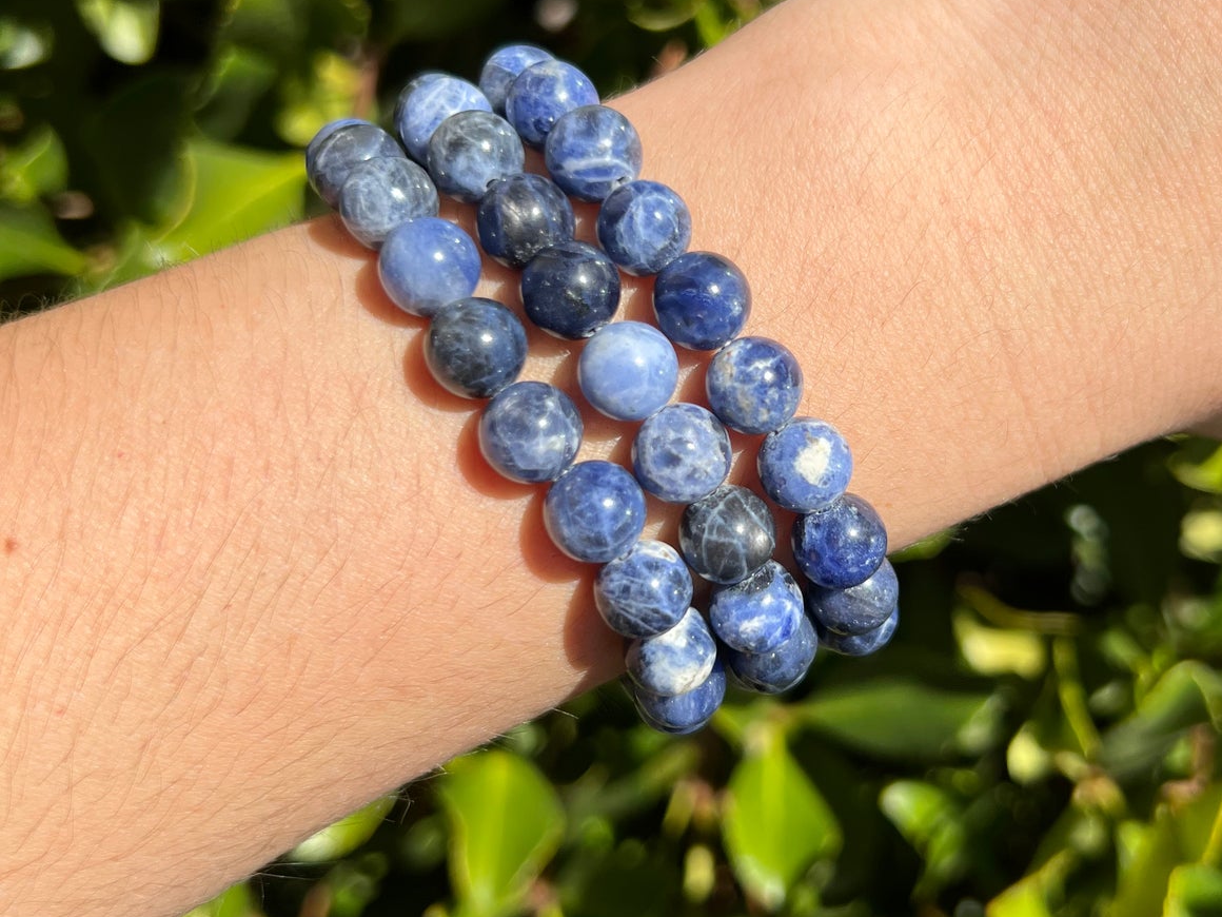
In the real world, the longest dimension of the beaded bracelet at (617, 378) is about 0.06 metres.
